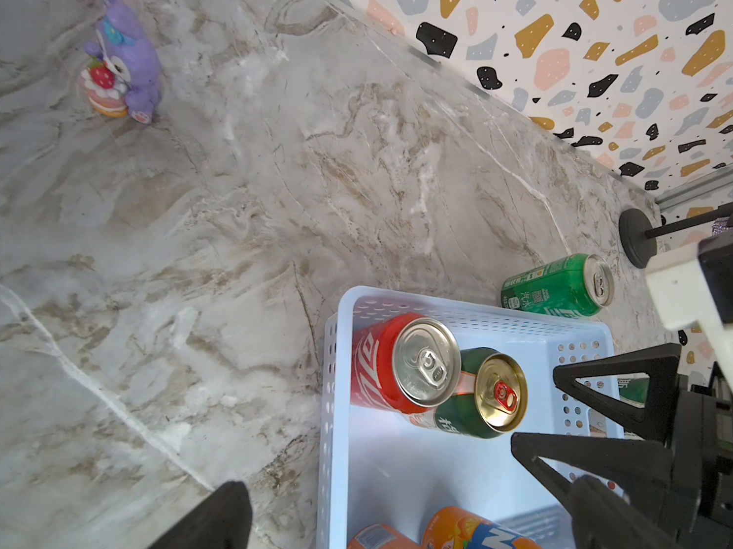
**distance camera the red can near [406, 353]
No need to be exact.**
about 21 centimetres

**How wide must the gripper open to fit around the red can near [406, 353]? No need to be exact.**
about 7 centimetres

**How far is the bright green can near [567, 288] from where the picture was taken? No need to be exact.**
about 34 centimetres

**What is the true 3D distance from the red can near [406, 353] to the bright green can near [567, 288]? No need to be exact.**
about 21 centimetres

